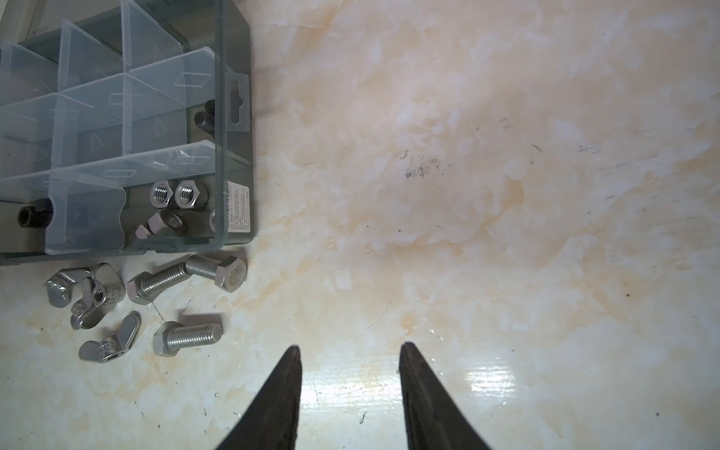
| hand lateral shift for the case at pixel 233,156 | Left 9.2 centimetres. |
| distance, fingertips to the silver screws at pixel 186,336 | 18.5 centimetres. |
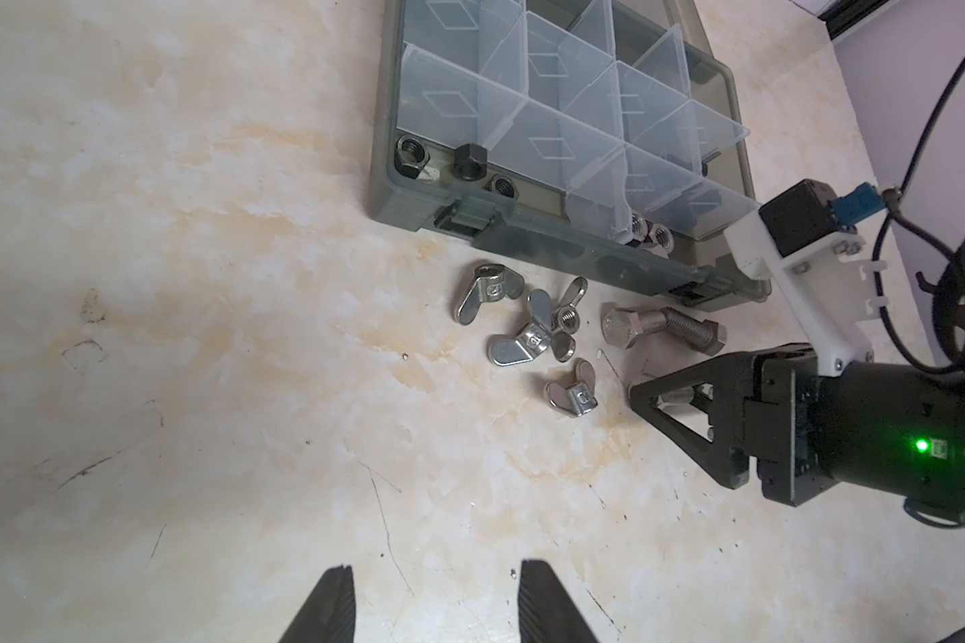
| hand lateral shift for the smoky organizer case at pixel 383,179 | Left 2.2 centimetres. |
